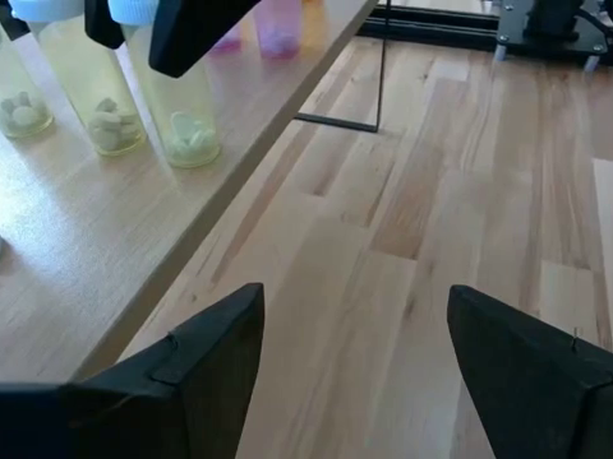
**Question:** Which direction, right or left, would a camera pan that heads toward the pale yellow medicine bottle located at (178, 97)?
**Answer:** Left

**Question:** Turning the picture a quarter turn clockwise, is the pink bottle located at (275, 40) then below or above the pale yellow medicine bottle located at (178, 97)?
**Answer:** Below

